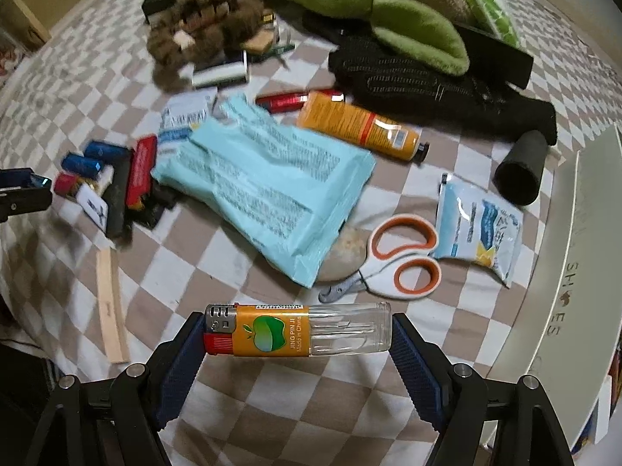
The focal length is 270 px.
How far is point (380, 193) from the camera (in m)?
0.214
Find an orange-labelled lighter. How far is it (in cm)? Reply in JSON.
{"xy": [296, 330], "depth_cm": 10.3}
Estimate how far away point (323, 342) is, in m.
0.105
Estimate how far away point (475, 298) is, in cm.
18.8
